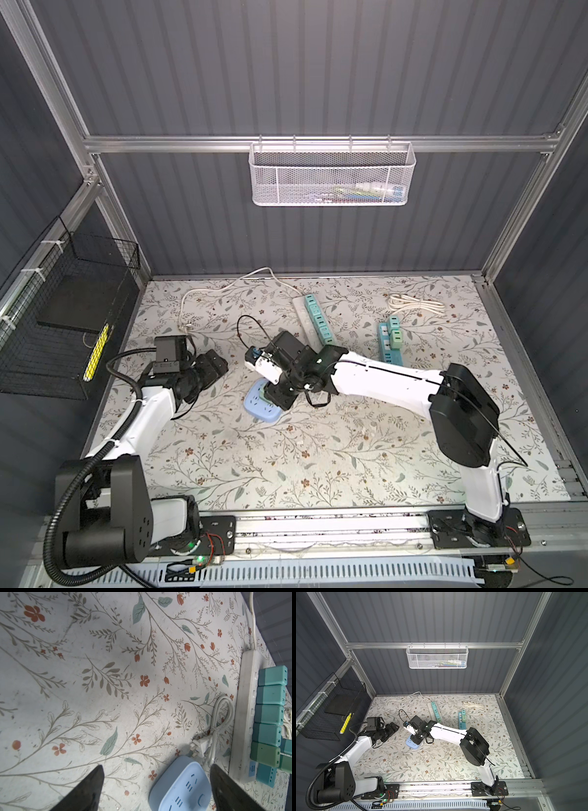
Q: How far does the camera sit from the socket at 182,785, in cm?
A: About 18.0 centimeters.
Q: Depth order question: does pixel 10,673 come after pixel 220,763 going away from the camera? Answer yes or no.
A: No.
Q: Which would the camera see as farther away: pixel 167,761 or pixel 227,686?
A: Pixel 227,686.
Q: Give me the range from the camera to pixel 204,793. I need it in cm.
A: About 20.4 centimeters.
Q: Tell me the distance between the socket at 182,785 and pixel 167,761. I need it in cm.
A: About 3.9 centimeters.
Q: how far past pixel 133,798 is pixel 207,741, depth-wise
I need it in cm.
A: About 4.7 centimeters.
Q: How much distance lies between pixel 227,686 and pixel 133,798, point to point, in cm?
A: About 28.4 centimeters.
